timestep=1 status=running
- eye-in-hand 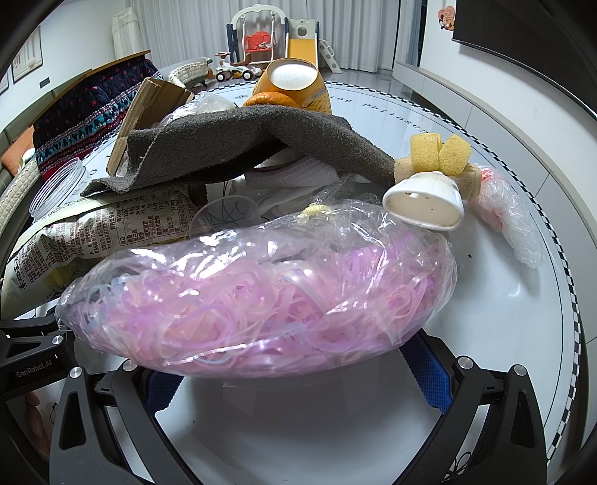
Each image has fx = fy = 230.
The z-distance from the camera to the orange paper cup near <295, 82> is 17.2 cm.
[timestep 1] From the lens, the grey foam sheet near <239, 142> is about 9.2 cm away.
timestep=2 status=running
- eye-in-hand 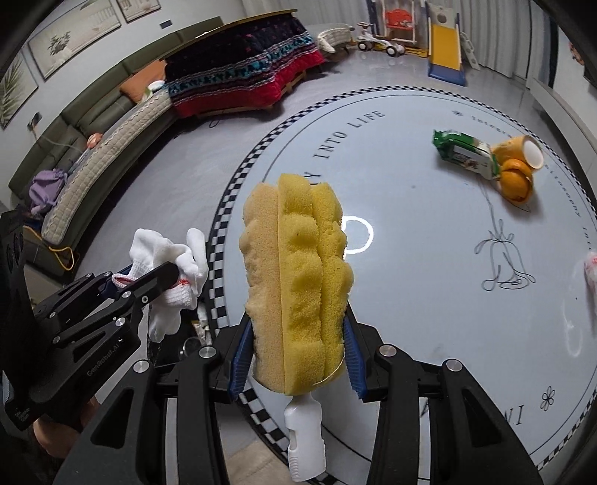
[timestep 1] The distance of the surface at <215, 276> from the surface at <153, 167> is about 6.1 cm.
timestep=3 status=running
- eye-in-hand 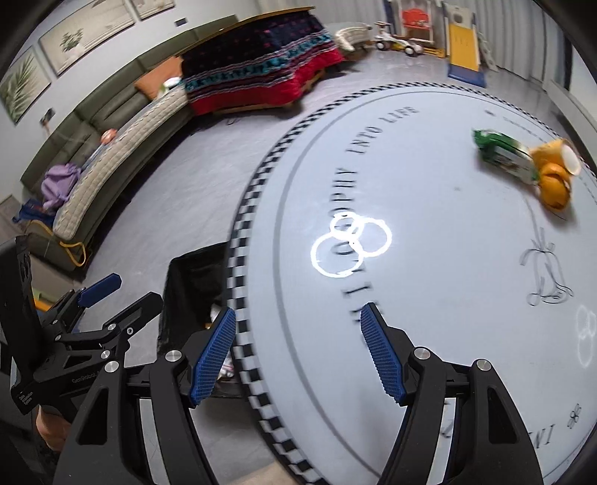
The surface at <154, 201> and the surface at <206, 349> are 141.5 cm apart.
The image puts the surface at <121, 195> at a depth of 125.5 cm.
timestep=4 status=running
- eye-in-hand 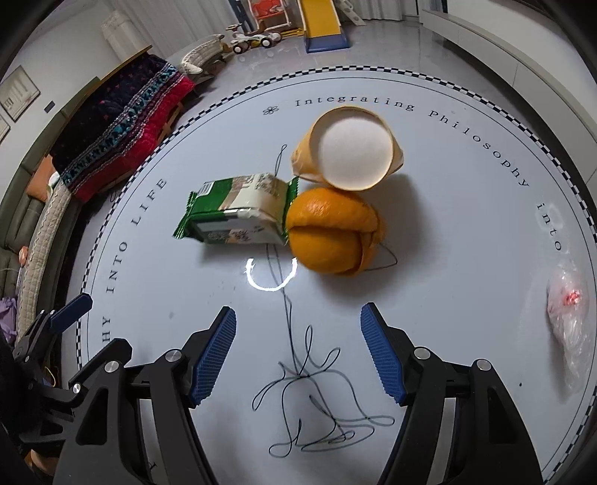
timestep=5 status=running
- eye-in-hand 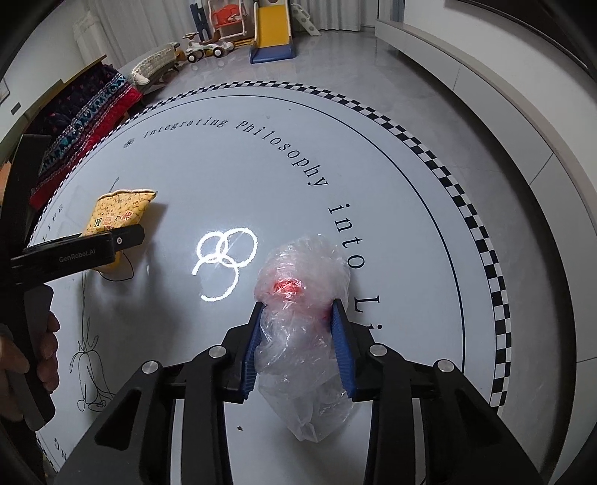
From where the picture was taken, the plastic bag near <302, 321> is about 10.1 cm away.
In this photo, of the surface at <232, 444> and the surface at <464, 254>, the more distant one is the surface at <464, 254>.
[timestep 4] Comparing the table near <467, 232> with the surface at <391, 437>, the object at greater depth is the table near <467, 232>.
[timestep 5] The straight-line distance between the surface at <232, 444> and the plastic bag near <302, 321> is 10.8 cm.
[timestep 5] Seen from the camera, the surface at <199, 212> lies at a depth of 18.9 cm.
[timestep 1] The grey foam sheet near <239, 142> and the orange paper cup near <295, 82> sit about 13.7 cm from each other.
